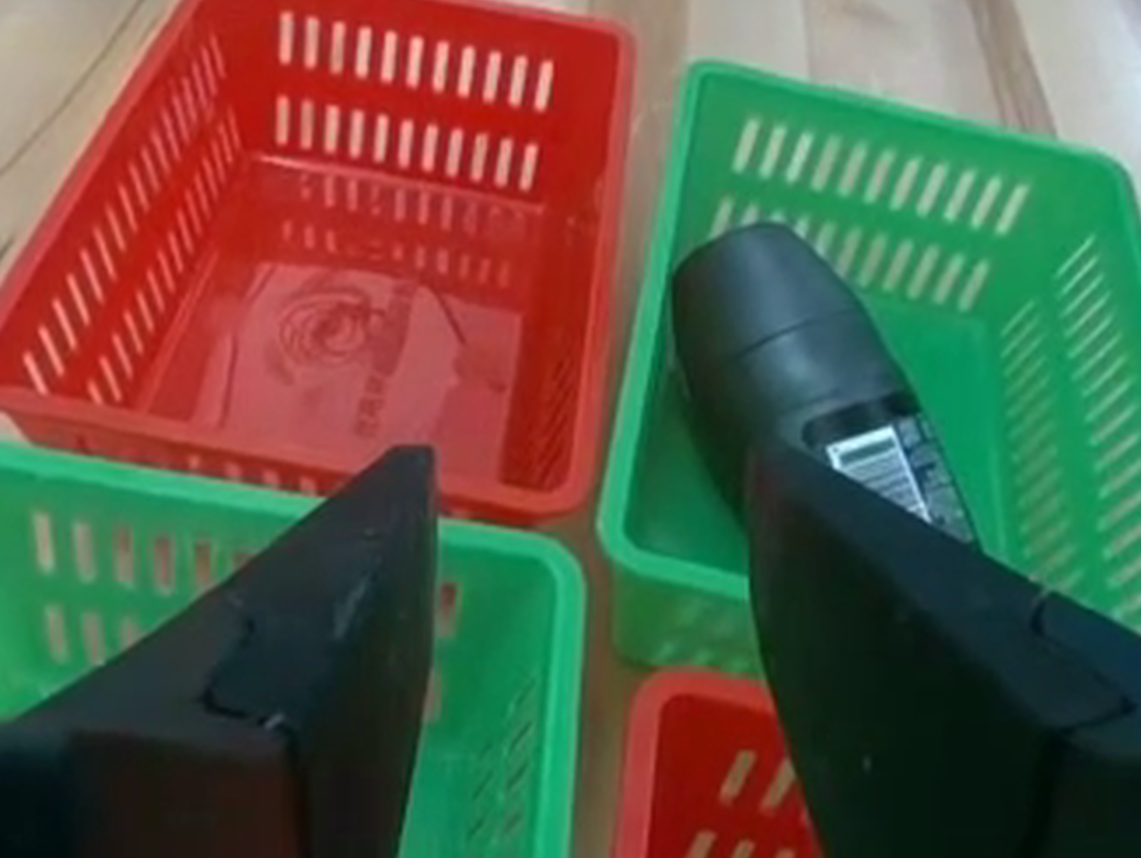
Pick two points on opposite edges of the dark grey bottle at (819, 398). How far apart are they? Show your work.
Actual size ≈ 4.7 cm
Endpoints: (703, 457), (894, 361)
Apparent size = √((894 - 703)² + (457 - 361)²) = 214 px
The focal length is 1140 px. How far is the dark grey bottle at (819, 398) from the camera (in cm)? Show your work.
Depth = focal length · actual size / apparent size = 1140 · 4.7 / 214 = 25.0 cm
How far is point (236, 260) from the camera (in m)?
0.298
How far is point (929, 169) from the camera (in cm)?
29.2
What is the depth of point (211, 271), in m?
0.294
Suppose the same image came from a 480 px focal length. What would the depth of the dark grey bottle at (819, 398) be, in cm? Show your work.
Depth = focal length · actual size / apparent size = 480 · 4.7 / 214 = 10.5 cm
